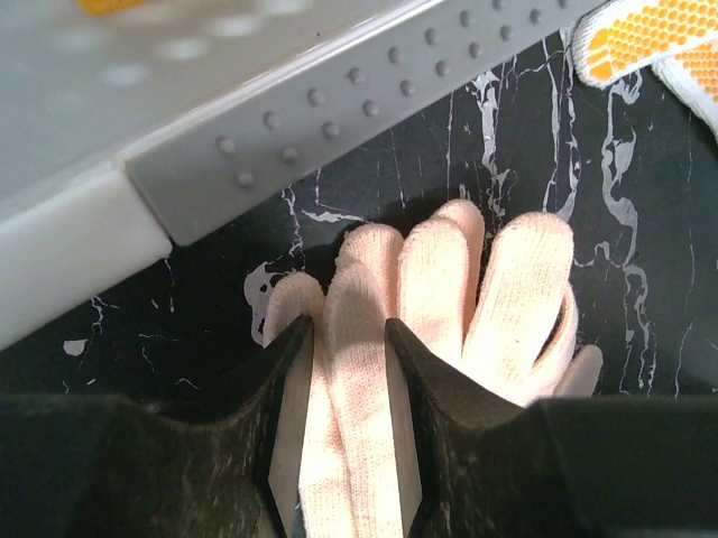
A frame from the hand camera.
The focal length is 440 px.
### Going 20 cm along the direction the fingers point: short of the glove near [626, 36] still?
no

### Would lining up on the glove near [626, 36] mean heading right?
yes

